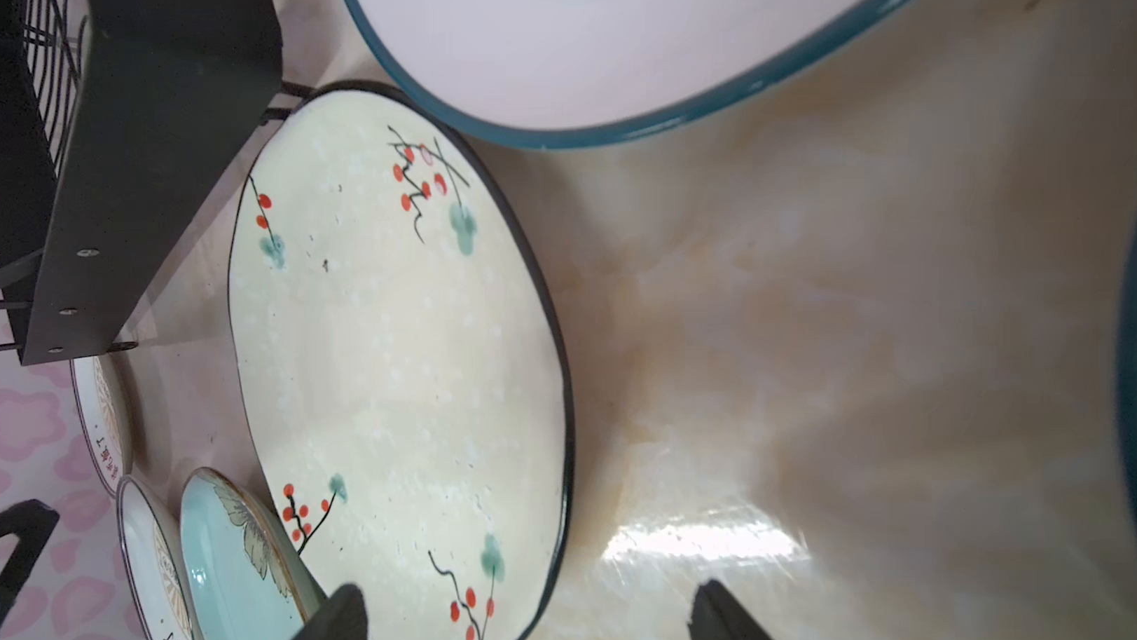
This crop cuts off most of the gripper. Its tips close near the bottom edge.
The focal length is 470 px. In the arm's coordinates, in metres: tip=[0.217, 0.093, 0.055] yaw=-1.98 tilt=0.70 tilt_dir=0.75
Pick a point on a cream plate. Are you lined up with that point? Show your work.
Cream plate: at (393, 387)
Going straight down, the gripper lands at: (635, 503)
Error right in the picture: about -0.099 m
Error up in the picture: about 0.016 m
Picture right, in the arm's axes = (cos(yaw), sin(yaw)) = (cos(-1.98), sin(-1.98)) = (-0.398, -0.917)
Picture up, in the arm's axes = (-sin(yaw), cos(yaw)) = (0.917, -0.398)
Move = error right * picture right + error up * picture up = -0.099 * (-0.398, -0.917) + 0.016 * (0.917, -0.398) = (0.054, 0.084) m
Target = tip + move = (0.217, 0.093) + (0.054, 0.084) = (0.271, 0.177) m
Distance to move = sqrt(0.054^2 + 0.084^2) = 0.100 m
Lined up (within 0.02 m)? 0.100 >= 0.02, so no
